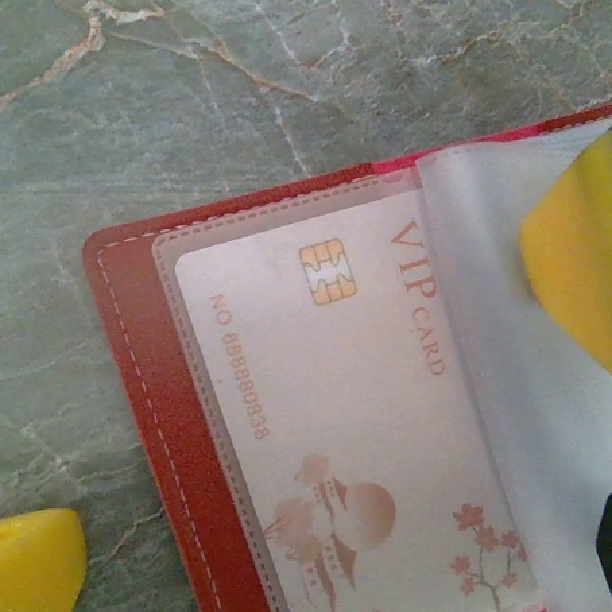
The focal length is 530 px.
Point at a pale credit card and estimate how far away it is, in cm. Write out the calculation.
Pixel: (317, 313)
Endpoints: (243, 472), (473, 405)
Span in the image = sqrt((473 - 243)^2 + (472 - 405)^2) = 240 px
True span: about 4.9 cm
Depth = focal length * true span / span in the image = 530 * 4.9 / 240 = 10.8 cm
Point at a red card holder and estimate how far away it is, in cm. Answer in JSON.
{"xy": [185, 457], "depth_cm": 9.9}
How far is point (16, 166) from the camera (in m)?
0.10
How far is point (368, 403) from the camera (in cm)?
10.4
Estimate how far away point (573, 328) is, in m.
0.08
